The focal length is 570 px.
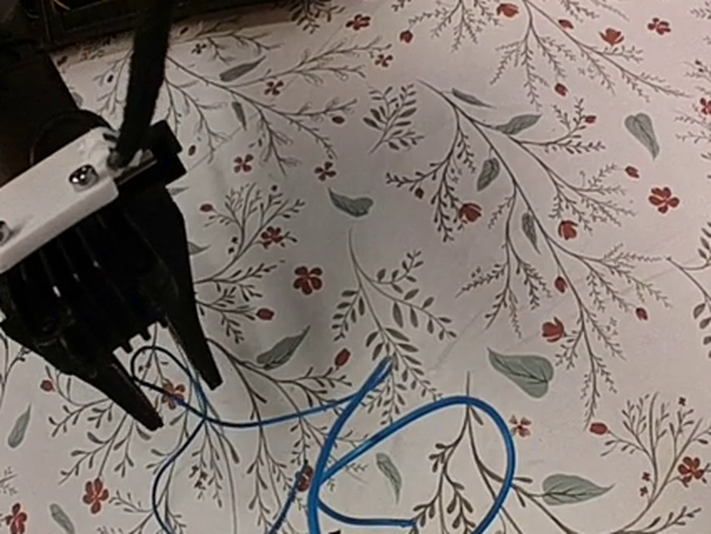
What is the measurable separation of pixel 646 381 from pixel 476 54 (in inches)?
8.82

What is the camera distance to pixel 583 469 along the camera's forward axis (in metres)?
0.23

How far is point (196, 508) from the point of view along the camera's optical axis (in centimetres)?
26.0

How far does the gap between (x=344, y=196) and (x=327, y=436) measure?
134 mm

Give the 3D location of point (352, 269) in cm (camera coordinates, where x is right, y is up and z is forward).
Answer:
(-0.1, -0.1, 29.9)

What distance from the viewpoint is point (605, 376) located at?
0.821ft

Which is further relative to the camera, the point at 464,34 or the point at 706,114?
the point at 464,34

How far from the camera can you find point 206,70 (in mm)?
390

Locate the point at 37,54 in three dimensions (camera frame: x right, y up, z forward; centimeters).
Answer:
(-11.5, 7.8, 17.5)

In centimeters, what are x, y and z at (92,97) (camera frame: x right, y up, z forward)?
(-20.9, 13.7, 40.8)

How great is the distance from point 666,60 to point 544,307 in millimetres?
194

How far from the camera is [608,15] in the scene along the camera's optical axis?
341mm

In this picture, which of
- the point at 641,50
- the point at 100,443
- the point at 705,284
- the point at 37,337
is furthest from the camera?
the point at 641,50

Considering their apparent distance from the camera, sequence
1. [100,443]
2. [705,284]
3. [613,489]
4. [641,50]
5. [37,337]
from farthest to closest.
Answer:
[641,50] → [100,443] → [705,284] → [613,489] → [37,337]

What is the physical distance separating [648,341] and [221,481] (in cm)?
22.2

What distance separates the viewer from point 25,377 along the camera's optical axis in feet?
1.02

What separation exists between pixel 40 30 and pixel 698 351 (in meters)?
0.52

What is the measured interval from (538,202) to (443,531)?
17.4 cm

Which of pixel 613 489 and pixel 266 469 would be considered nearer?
pixel 613 489

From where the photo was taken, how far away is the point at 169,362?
0.974ft

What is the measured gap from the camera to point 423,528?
23.8 cm

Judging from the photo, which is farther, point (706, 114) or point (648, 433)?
point (706, 114)

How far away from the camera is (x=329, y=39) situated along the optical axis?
0.38 m
